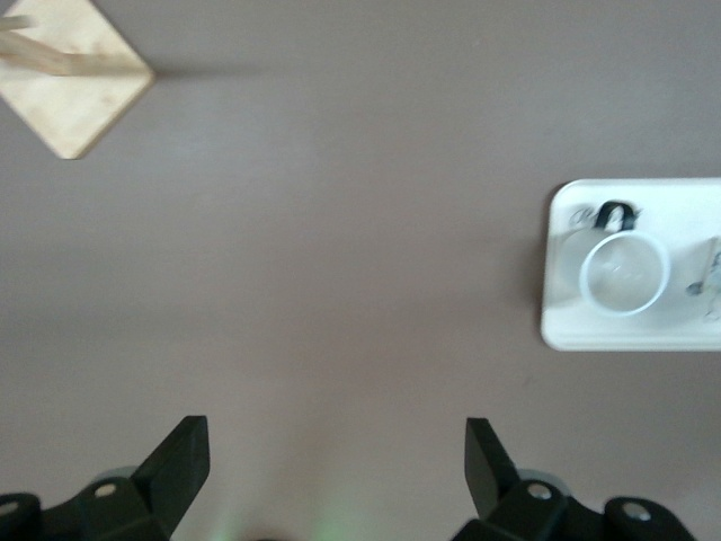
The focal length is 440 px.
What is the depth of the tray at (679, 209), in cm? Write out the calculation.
Physical span ≈ 22.5 cm
Edges: (630, 179), (630, 349)
Span in the image = 349 − 179 = 170 px
Depth = focal length × physical span ÷ span in the image = 440 × 22.5 ÷ 170 = 58.2 cm
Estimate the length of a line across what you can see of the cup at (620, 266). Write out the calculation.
Physical span ≈ 11.2 cm
Edges: (585, 229), (654, 301)
Span in the image = √((654 − 585)² + (301 − 229)²) = 100 px
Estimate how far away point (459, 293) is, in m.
0.581
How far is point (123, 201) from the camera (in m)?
0.569
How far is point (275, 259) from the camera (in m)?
0.579
